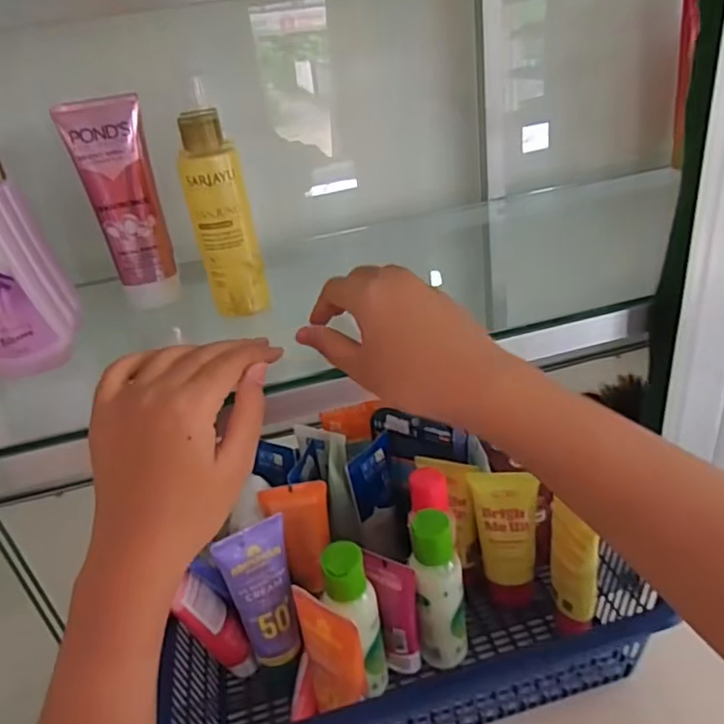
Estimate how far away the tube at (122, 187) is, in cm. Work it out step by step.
Edge pixels: (93, 98), (142, 307)
Actual size ≈ 16.9 cm
Apparent size = √((142 - 93)² + (307 - 98)²) = 215 px
Focal length ≈ 580 px
Distance = focal length · actual size / apparent size = 580 · 16.9 / 215 = 45.6 cm
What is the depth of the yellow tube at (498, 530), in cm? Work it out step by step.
Edge pixels: (503, 472), (501, 604)
Actual size ≈ 10.2 cm
Apparent size = √((503 - 501)² + (604 - 472)²) = 132 px
Distance = focal length · actual size / apparent size = 580 · 10.2 / 132 = 44.8 cm
